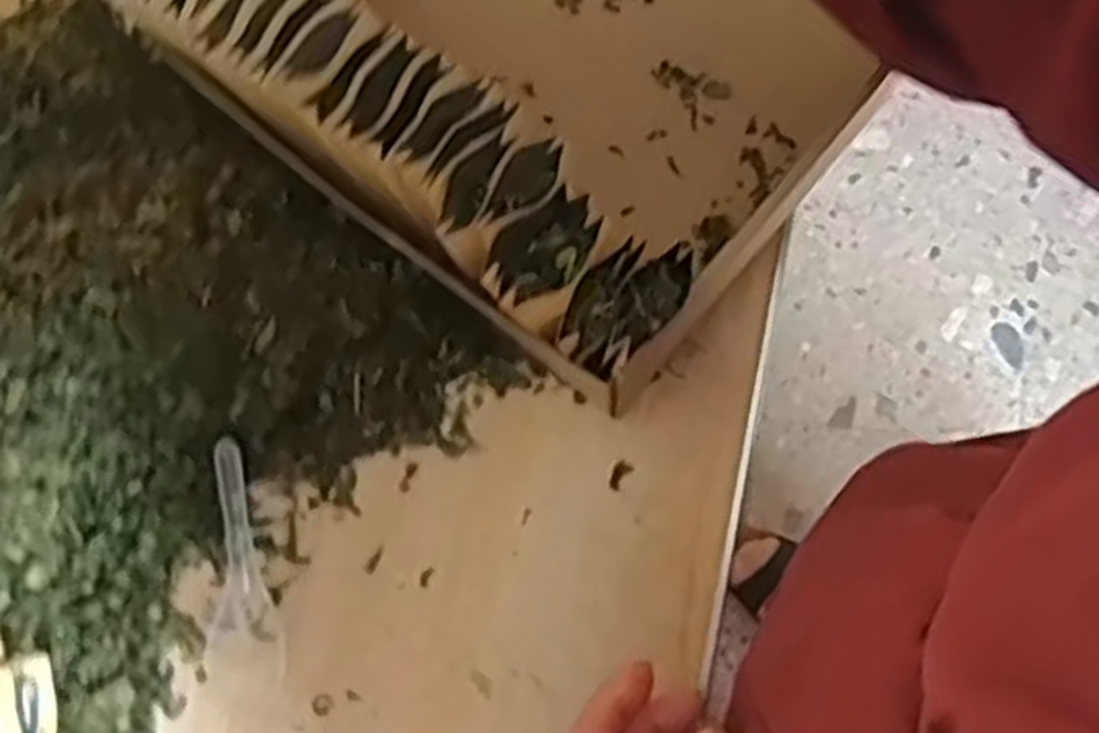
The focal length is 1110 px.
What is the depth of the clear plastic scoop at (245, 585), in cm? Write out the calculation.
Endpoints: (219, 438), (274, 684)
Real size ≈ 11.0 cm
Size in the image = sqrt((274 - 219)^2 + (684 - 438)^2) = 252 px
Distance from the camera = focal length * real size / size in the image = 1110 * 11.0 / 252 = 48.5 cm
